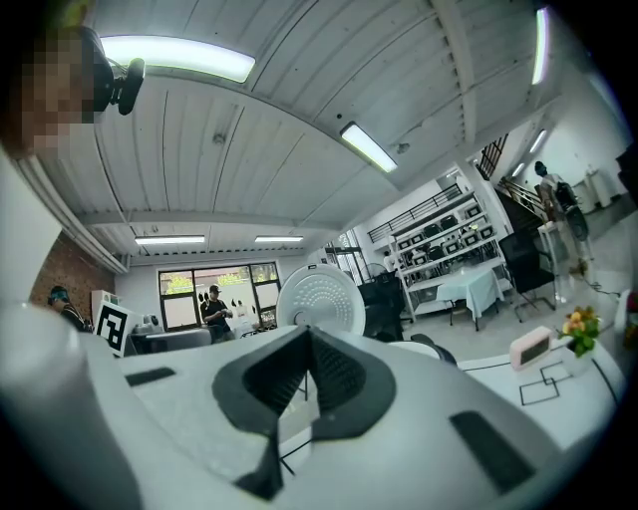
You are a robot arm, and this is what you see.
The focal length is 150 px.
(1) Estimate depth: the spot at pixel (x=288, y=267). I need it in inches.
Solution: 192.6in
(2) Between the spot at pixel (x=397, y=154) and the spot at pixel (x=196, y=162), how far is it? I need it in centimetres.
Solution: 297.7cm
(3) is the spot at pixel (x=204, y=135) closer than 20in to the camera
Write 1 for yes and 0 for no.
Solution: 0
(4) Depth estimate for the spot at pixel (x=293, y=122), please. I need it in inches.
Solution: 44.5in
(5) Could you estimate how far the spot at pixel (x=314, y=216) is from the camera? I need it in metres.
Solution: 3.510m
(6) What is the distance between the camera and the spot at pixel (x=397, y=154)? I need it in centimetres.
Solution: 209.3cm
